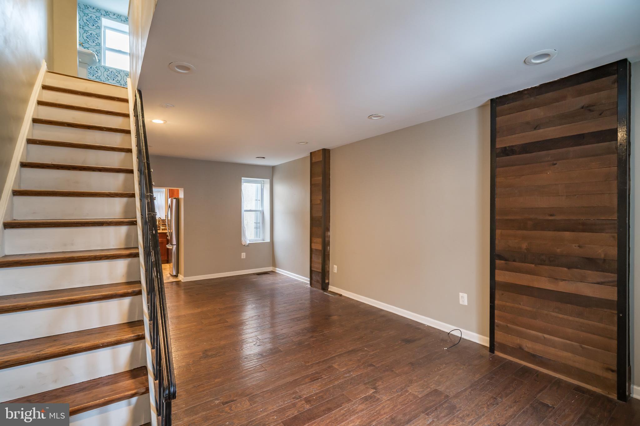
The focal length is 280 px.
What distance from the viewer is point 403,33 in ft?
5.65

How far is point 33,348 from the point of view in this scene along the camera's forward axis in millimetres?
1378

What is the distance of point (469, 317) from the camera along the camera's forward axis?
2.96m

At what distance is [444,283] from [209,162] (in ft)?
16.1

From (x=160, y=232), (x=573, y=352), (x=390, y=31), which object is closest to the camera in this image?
(x=390, y=31)

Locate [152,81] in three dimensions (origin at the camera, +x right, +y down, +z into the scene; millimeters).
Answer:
(-1390, -1095, 2330)

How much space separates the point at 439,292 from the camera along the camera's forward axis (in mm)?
3229

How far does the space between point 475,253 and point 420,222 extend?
719 millimetres

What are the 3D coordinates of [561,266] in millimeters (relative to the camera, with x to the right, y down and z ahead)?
(1960, 439, 2275)

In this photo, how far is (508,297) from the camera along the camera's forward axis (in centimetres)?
258

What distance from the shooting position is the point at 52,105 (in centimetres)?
254

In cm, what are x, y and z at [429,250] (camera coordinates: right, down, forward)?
(130, 44, 334)

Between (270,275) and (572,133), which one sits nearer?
(572,133)

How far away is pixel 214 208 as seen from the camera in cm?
585

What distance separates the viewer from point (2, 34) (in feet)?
5.84

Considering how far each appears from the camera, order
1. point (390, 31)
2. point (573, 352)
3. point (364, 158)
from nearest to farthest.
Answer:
point (390, 31), point (573, 352), point (364, 158)

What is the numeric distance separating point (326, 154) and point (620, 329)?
400 centimetres

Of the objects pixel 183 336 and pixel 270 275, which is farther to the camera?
pixel 270 275

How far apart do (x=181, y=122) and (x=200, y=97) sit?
909 millimetres

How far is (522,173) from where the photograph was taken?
249cm

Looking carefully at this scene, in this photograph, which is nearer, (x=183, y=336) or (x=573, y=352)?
(x=573, y=352)

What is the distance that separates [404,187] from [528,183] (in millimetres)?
1397

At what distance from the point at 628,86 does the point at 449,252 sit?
192 centimetres
